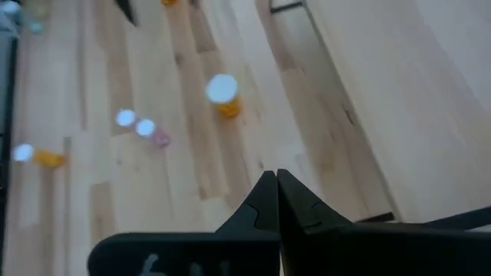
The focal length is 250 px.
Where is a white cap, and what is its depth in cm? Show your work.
Location: (222, 87)
Opposite edges: (206, 88), (237, 88)
Apparent size = 237 - 206 = 31 px
True size: about 4.5 cm
Distance from the camera = focal length * true size / apparent size = 250 * 4.5 / 31 = 36.3 cm
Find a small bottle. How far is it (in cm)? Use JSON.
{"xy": [26, 153], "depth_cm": 36.4}
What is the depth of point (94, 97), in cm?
45.8
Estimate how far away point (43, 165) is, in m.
0.42
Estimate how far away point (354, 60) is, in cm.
25.3
